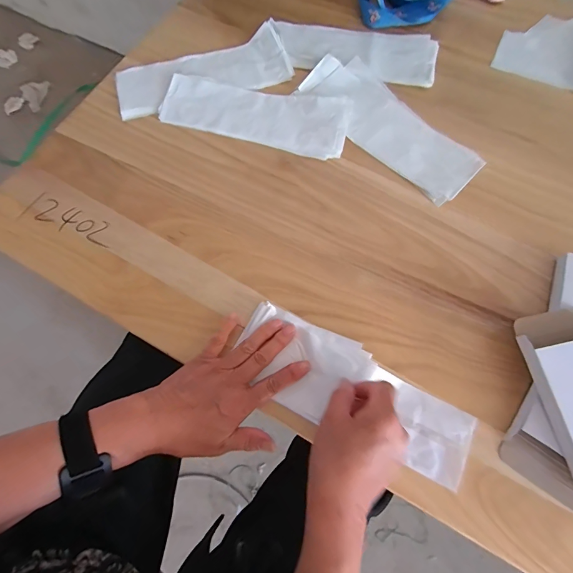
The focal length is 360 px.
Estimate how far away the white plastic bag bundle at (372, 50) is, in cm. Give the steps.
Opposite edges: (283, 45), (436, 60)
Real size ≈ 22.5 cm
Size in pixels = √((436 - 283)² + (60 - 45)²) = 154 px
Distance from the camera = focal length × real size / size in pixels = 360 × 22.5 / 154 = 52.6 cm
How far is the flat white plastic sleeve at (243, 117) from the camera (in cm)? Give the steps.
Opposite edges: (164, 96), (346, 133)
Real size ≈ 25.4 cm
Size in pixels = √((346 - 164)² + (133 - 96)²) = 186 px
Distance from the camera = focal length × real size / size in pixels = 360 × 25.4 / 186 = 49.2 cm
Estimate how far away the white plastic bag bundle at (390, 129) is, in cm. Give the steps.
Opposite edges: (313, 68), (463, 188)
Real size ≈ 25.9 cm
Size in pixels = √((463 - 313)² + (188 - 68)²) = 192 px
Distance from the camera = focal length × real size / size in pixels = 360 × 25.9 / 192 = 48.6 cm
